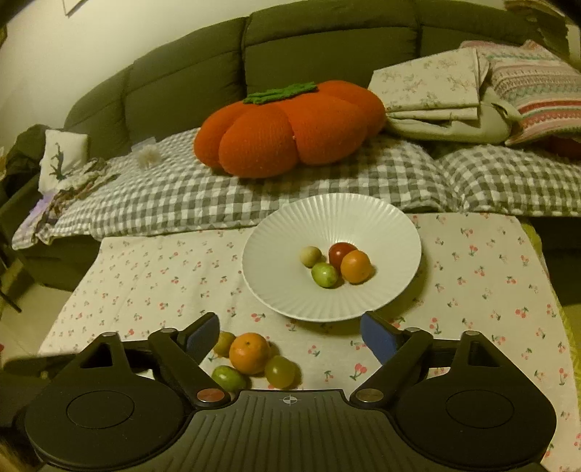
Q1. For my depth test, please say which of the cloth at (145, 276) and the red tomato at (341, 253) is the farther object.
A1. the cloth

Q2. Tell me the distance between the camera and pixel (326, 143). Report lengths in millimeters.
A2. 380 mm

Q3. Say how much deeper pixel (221, 205) sits than the pumpkin cushion at (290, 127). Report lengths in millimeters.
A3. 68 mm

Q4. How far away from the viewer does the checked blanket at (181, 196) sit, in millimeters?
A4. 478 mm

Q5. What is the direct line distance between the red tomato at (341, 253) and pixel (304, 77), in millimeters?
A5. 704 mm

